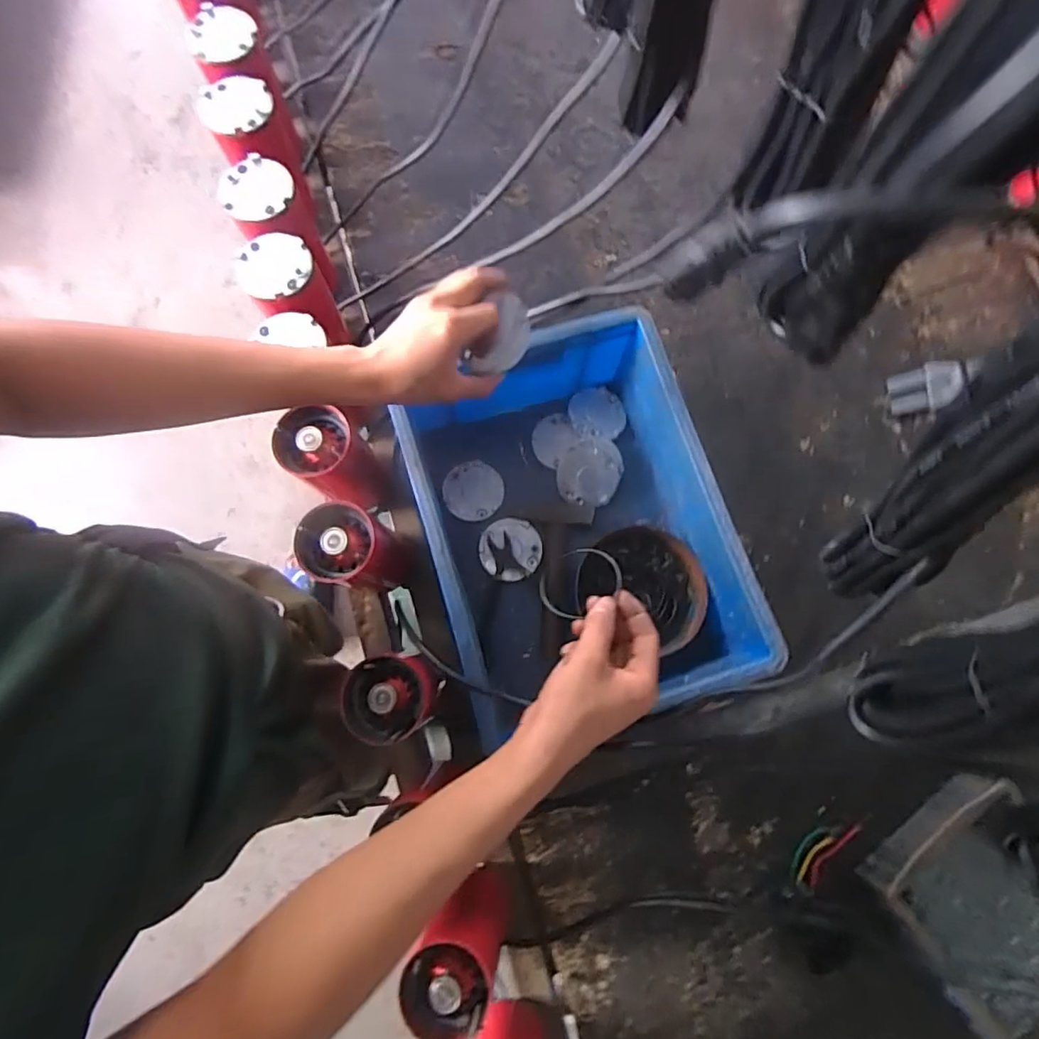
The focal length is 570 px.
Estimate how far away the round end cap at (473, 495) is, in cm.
70.1
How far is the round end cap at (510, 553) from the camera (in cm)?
68.1
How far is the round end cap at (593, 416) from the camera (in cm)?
71.0
